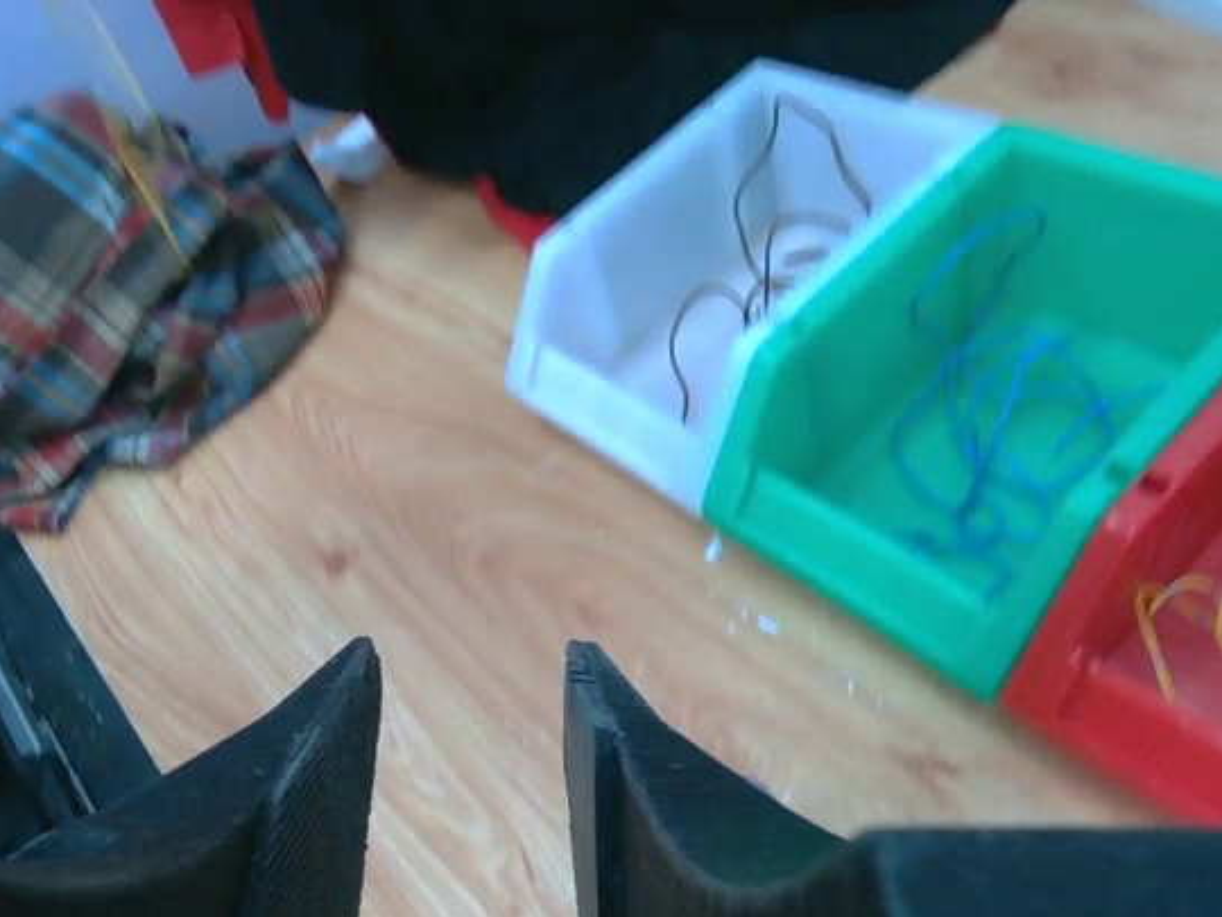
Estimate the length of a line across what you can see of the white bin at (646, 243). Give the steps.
Real span ≈ 19.1 cm
Opposite edges: (572, 436), (847, 79)
Span in the image = √((847 - 572)² + (436 - 79)²) = 451 px
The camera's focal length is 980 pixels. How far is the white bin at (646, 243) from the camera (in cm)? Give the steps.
Depth = focal length × real span / span in the image = 980 × 19.1 / 451 = 41.5 cm
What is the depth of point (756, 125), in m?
0.436
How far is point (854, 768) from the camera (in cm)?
32.2
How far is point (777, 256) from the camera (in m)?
0.458
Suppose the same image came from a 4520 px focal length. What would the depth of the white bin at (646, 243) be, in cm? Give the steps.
Depth = focal length × real span / span in the image = 4520 × 19.1 / 451 = 191.4 cm
